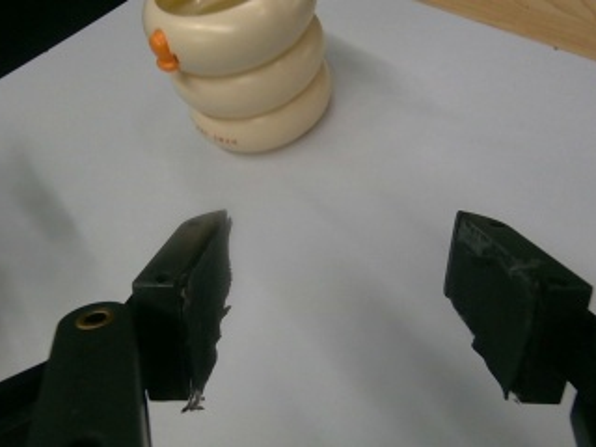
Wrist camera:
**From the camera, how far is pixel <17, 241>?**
11 in

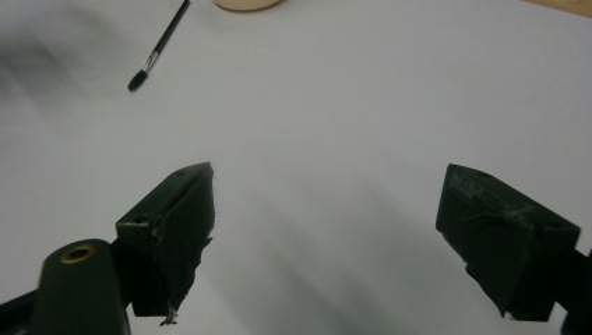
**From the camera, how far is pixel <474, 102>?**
9 in

